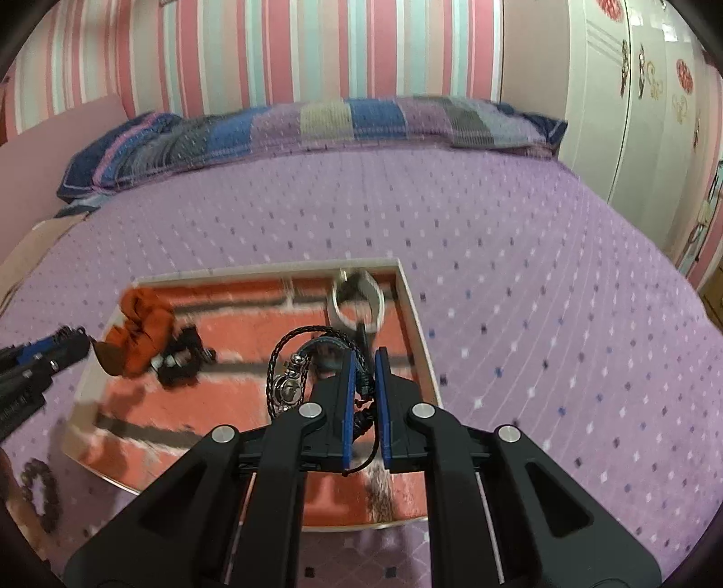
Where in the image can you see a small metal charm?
(294, 369)

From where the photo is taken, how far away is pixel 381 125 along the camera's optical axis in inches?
30.42

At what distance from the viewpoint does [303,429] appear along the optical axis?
6.7 cm

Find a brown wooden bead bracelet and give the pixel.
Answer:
(49, 493)

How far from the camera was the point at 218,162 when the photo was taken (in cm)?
76.5

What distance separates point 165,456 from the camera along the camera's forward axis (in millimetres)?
157

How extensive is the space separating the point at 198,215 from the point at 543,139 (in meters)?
1.151

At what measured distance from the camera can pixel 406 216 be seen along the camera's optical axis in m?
0.431

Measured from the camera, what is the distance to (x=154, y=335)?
22.0 cm

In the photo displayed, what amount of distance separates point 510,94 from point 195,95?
171.8 cm

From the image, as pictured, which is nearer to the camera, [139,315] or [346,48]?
[139,315]

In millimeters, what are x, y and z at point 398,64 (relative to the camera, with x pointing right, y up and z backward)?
(193, 1137, -1083)

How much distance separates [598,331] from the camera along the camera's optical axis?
237 millimetres

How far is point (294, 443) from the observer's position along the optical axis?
61 mm

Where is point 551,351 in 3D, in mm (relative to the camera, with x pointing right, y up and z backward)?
(192, -64, -229)

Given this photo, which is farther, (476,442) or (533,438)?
(533,438)

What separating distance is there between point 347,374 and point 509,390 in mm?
181

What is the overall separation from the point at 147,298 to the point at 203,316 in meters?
0.069

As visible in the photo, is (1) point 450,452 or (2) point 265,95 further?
(2) point 265,95
